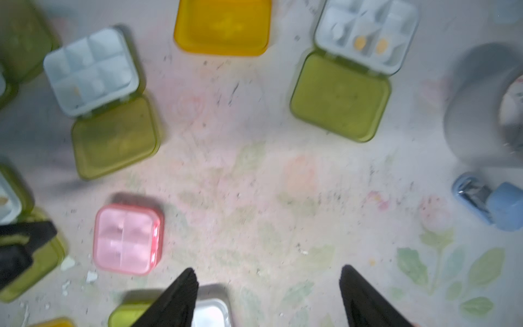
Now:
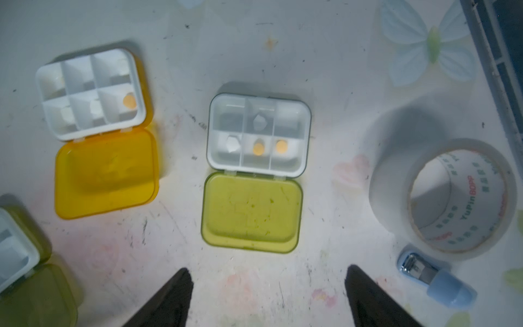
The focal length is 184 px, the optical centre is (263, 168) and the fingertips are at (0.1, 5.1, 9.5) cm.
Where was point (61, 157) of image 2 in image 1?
[184, 1]
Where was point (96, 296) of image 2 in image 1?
[173, 142]
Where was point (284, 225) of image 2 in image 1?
[361, 122]
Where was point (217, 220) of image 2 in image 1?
[302, 101]
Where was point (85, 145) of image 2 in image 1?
out of view
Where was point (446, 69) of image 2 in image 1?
out of view
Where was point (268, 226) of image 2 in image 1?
[346, 118]
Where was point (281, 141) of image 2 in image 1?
[383, 41]
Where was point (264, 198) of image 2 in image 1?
[349, 92]
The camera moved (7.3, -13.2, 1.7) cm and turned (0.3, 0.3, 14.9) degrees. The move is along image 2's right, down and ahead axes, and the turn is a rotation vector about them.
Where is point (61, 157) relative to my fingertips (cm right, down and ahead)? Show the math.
Match in image 1: (184, 1)
Lens distortion: small, but non-square pixels can throw off triangulation
Estimated depth ≈ 18.4 cm
Right of the camera = (x − centre x) × depth ÷ focal length = (61 − 263) × 18.4 ÷ 184 = -20.2 cm
Down from the camera = (y − centre y) × depth ÷ focal length = (157 − 168) × 18.4 ÷ 184 = -1.1 cm
From the fingertips = (right, down, depth) − fingertips = (-20.2, -1.1, 18.4) − (0.1, 5.1, 9.5) = (-20.3, -6.2, 8.9) cm
Is that point where the fingertips would close? no
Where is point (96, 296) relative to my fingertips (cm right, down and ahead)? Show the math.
Match in image 1: (173, 142)
Lens distortion: small, but non-square pixels can throw off triangulation
Estimated depth ≈ 20.3 cm
Right of the camera ≈ -18.5 cm
Down from the camera ≈ 13.2 cm
From the fingertips = (right, down, depth) − fingertips = (-18.5, 13.2, 20.3) − (0.1, 5.1, 9.5) = (-18.6, 8.1, 10.8) cm
Is that point where the fingertips would close? no
